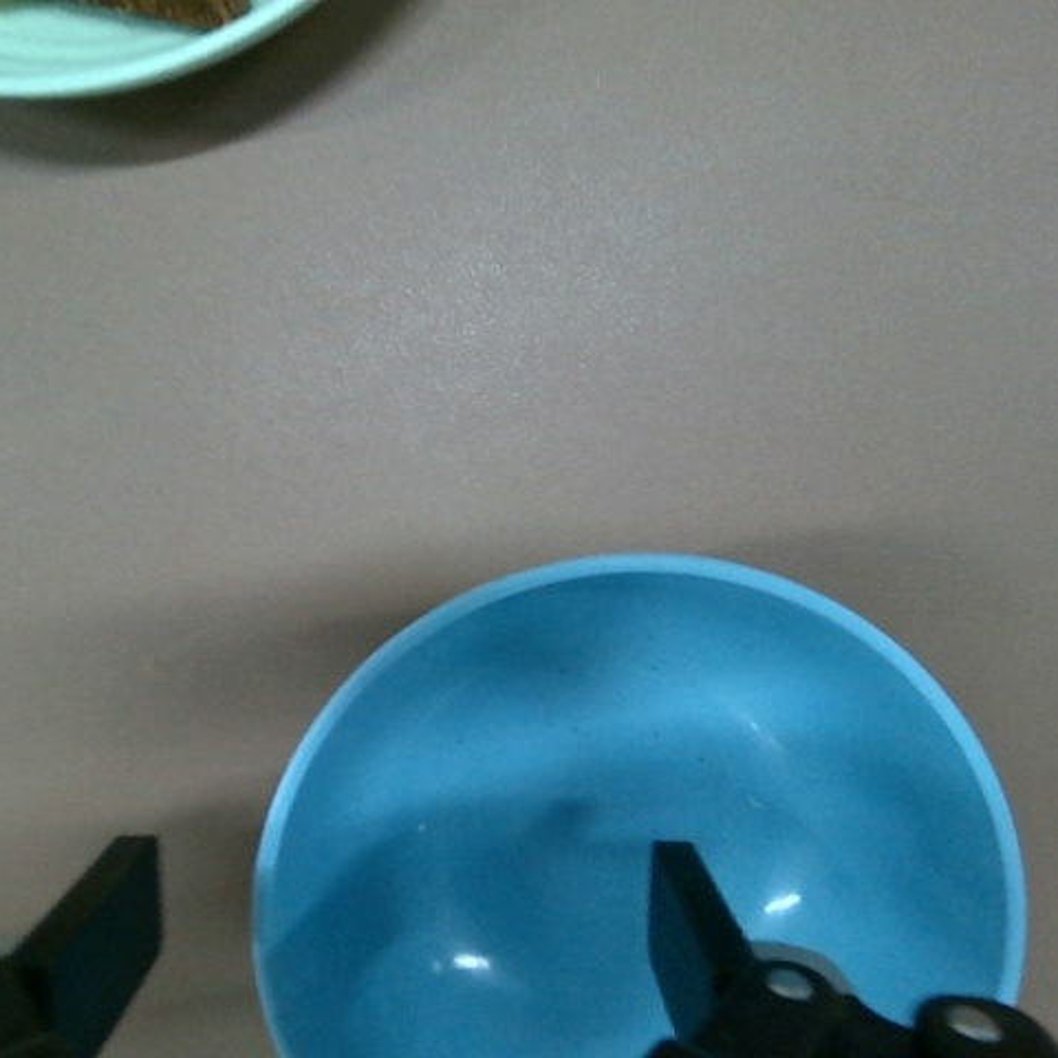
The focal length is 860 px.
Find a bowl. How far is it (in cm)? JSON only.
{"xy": [675, 726], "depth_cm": 18.8}
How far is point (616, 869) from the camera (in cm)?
19.4
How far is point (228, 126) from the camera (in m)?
0.188
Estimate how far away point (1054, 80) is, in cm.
18.4
